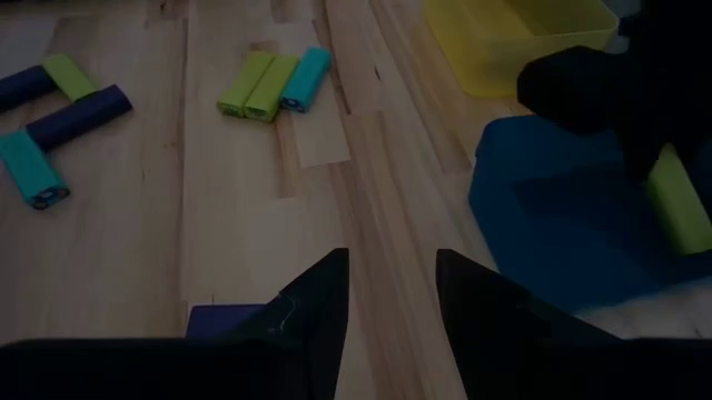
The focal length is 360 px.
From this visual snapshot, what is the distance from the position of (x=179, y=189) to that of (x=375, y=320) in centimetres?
18.0

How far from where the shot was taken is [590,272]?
0.25 m

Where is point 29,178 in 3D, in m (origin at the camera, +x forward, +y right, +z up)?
(0.265, -0.244, 0.017)

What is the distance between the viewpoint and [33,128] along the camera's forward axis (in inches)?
11.39

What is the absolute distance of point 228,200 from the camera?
10.88 inches

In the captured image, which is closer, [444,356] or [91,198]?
[444,356]

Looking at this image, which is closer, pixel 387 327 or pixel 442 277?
pixel 442 277

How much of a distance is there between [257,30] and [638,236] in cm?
40.2

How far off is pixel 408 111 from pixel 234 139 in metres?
0.16

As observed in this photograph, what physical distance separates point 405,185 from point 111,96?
26.6cm

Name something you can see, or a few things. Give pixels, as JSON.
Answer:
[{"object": "purple block", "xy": [223, 322]}]

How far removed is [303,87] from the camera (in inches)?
12.76

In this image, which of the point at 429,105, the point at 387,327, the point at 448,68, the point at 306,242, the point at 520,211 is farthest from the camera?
the point at 448,68

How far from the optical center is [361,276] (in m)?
0.25

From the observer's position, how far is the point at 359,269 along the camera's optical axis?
25.0 centimetres

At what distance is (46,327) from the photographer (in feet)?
0.74

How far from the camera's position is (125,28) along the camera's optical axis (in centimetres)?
39.0

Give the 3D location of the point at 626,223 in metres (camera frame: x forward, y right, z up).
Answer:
(0.271, 0.203, -0.017)
